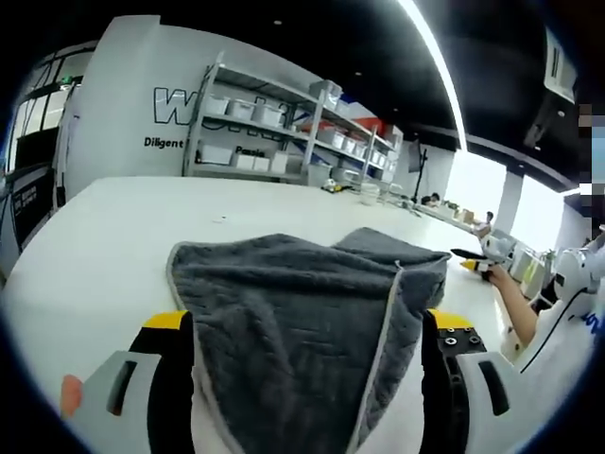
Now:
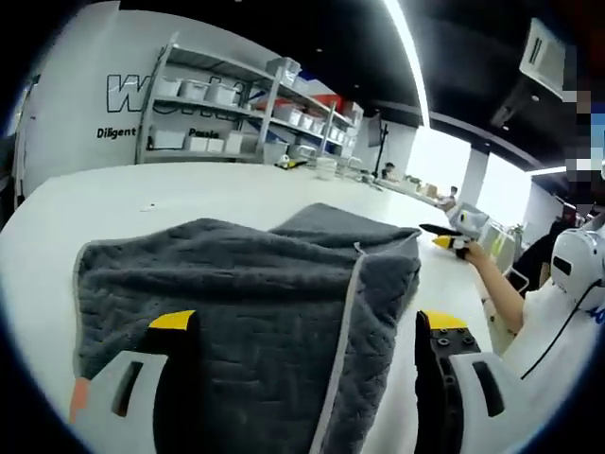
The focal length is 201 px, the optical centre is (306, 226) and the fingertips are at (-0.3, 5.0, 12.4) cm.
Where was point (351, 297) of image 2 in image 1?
[392, 297]
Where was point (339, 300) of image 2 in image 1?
[384, 299]
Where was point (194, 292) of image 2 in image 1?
[281, 286]
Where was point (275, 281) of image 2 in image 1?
[341, 282]
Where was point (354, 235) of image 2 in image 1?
[395, 255]
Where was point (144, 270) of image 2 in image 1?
[236, 267]
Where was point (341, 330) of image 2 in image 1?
[385, 318]
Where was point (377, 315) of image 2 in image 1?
[411, 311]
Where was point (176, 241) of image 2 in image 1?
[258, 249]
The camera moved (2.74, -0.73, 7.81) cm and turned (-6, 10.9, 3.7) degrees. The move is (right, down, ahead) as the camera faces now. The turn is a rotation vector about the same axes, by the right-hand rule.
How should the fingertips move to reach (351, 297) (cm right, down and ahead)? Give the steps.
In image 1: (392, 297)
Lens distortion: too large to triangulate
Depth by eye ≈ 17.8 cm
Right of the camera ≈ 4.2 cm
Down from the camera ≈ 6.7 cm
From the fingertips = (right, down, depth) - fingertips = (4.2, 6.7, 17.8) - (-0.3, 5.0, 12.4) = (4.5, 1.7, 5.4) cm
Between the fingers? no
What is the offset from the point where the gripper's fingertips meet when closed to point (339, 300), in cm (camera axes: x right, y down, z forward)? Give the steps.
In image 1: (384, 299)
Lens distortion: too large to triangulate
Depth by eye ≈ 18.5 cm
Right of the camera ≈ 3.2 cm
Down from the camera ≈ 7.2 cm
From the fingertips = (right, down, depth) - fingertips = (3.2, 7.2, 18.5) - (-0.3, 5.0, 12.4) = (3.5, 2.2, 6.1) cm
Between the fingers? no
